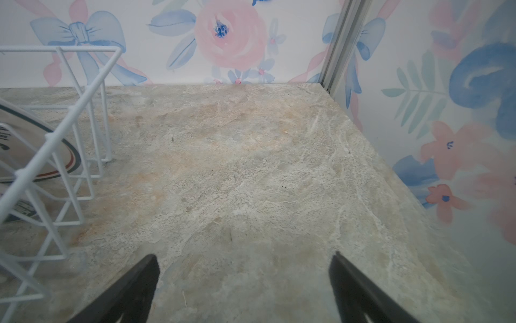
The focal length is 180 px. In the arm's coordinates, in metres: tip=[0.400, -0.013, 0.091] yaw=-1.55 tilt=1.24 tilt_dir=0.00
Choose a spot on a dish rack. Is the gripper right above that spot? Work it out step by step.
Dish rack: at (29, 263)
Spot straight below the gripper: (237, 298)
Error right in the image ≈ -0.183 m
Error up in the image ≈ 0.024 m
Image right, in the arm's axes = (cos(yaw), sin(yaw)) = (cos(-1.55), sin(-1.55)) = (0.021, -1.000)
Image up, in the arm's axes = (-sin(yaw), cos(yaw)) = (1.000, 0.021)
Move = error right * image right + error up * image up = -0.183 * (0.021, -1.000) + 0.024 * (1.000, 0.021) = (0.020, 0.184) m
Goal = tip + move = (0.400, -0.013) + (0.020, 0.184) = (0.420, 0.171) m
Distance to move = sqrt(0.020^2 + 0.184^2) = 0.185 m
Lined up (within 0.02 m)? 0.185 >= 0.02, so no
